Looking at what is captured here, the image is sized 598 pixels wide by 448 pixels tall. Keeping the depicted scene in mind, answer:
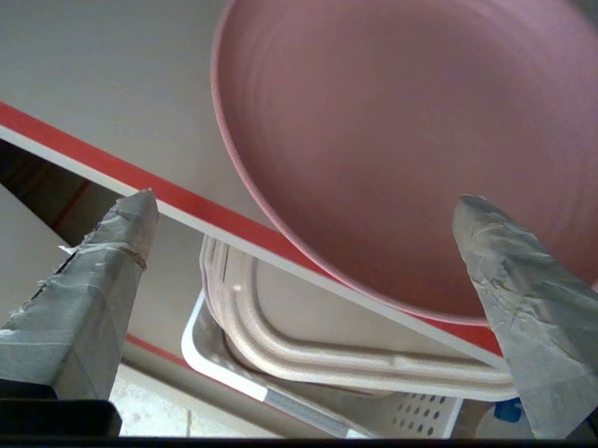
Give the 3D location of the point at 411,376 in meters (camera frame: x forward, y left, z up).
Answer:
(0.256, -0.070, -0.095)

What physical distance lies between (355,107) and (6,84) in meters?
0.148

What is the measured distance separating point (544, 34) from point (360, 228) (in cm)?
15.2

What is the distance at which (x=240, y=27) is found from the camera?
0.556 ft

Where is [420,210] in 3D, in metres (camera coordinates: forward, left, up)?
(0.176, -0.052, 0.006)

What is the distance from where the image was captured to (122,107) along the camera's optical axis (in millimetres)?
164

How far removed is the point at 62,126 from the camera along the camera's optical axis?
15.8 cm

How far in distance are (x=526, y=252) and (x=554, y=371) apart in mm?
31

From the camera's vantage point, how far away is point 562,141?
205 mm

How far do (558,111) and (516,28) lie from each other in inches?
1.96

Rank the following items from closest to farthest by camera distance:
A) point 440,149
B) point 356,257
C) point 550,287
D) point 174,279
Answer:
point 550,287, point 356,257, point 440,149, point 174,279

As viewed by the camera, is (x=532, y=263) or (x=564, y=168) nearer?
(x=532, y=263)

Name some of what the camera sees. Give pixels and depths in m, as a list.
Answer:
- dish [422,156]: 0.187 m

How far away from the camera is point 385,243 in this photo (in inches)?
6.55

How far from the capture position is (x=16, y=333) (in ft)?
0.242

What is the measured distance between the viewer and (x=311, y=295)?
26.0cm

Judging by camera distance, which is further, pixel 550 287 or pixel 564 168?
pixel 564 168

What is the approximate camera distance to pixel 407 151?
186 mm
